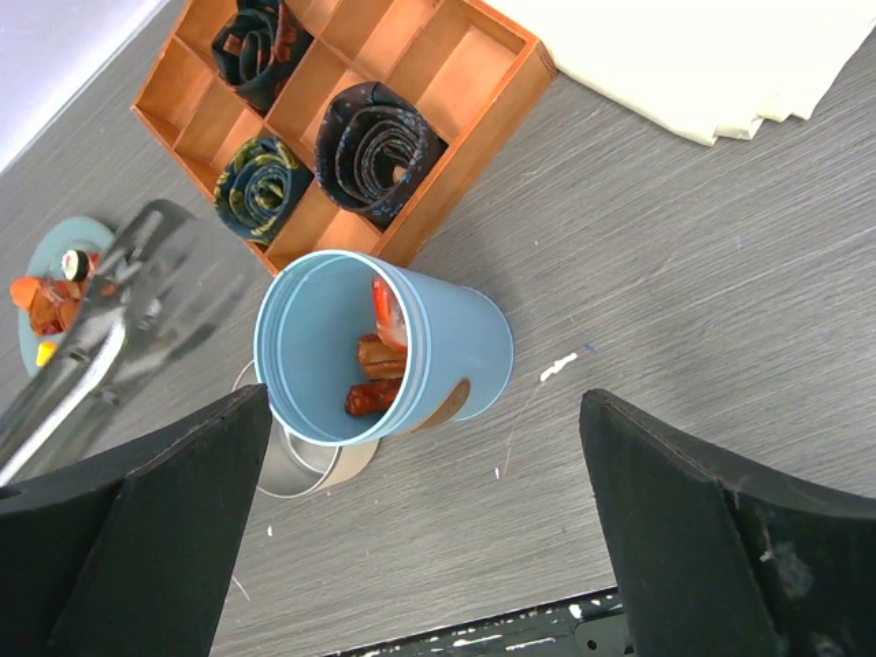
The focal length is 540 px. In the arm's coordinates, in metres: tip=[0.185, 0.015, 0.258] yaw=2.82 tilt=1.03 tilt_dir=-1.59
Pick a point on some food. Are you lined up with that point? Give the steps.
Food: at (366, 397)
Spot straight below the gripper: (592, 386)
Offset right in the image: about -0.124 m
Offset up in the image: about -0.005 m
Image right, in the arm's axes = (cos(yaw), sin(yaw)) = (cos(2.82), sin(2.82)) = (-0.949, 0.316)
Image up, in the arm's axes = (-sin(yaw), cos(yaw)) = (-0.316, -0.949)
Move = offset right * image right + offset up * image up = -0.124 * (-0.949, 0.316) + (-0.005) * (-0.316, -0.949) = (0.119, -0.034) m
Target = tip + move = (0.185, 0.015) + (0.119, -0.034) = (0.304, -0.019) m
Length of the move = sqrt(0.119^2 + (-0.034)^2) = 0.124 m
Lined up (within 0.02 m)? 0.124 >= 0.02, so no
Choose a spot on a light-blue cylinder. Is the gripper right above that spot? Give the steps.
Light-blue cylinder: at (318, 308)
Spot straight below the gripper: (592, 386)
Offset right in the image: about -0.142 m
Offset up in the image: about 0.050 m
Image right, in the arm's axes = (cos(yaw), sin(yaw)) = (cos(2.82), sin(2.82)) = (-0.949, 0.316)
Image up, in the arm's axes = (-sin(yaw), cos(yaw)) = (-0.316, -0.949)
Move = offset right * image right + offset up * image up = -0.142 * (-0.949, 0.316) + 0.050 * (-0.316, -0.949) = (0.119, -0.092) m
Target = tip + move = (0.185, 0.015) + (0.119, -0.092) = (0.304, -0.077) m
Length of the move = sqrt(0.119^2 + (-0.092)^2) = 0.150 m
Lined up (within 0.02 m)? 0.150 >= 0.02, so no
